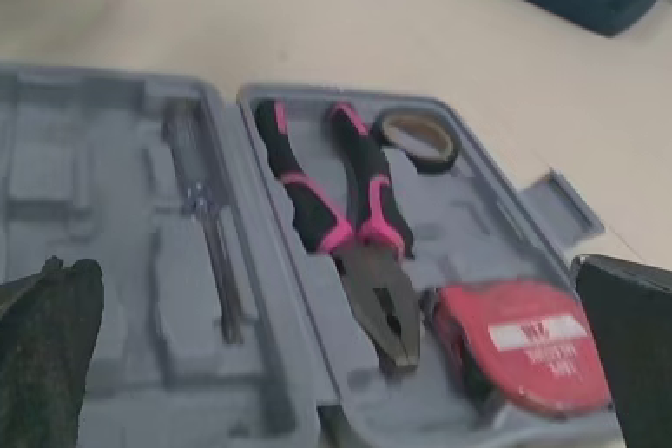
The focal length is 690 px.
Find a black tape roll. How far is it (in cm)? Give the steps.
Pixel: (417, 131)
Edges: (386, 111), (454, 161)
Size in the image = sqrt((454 - 386)^2 + (161 - 111)^2) = 84 px
Real size: about 4.4 cm
Depth = focal length * real size / size in the image = 690 * 4.4 / 84 = 36.1 cm
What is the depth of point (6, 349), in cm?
6.8
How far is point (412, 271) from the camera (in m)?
0.266
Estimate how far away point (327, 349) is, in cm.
21.9
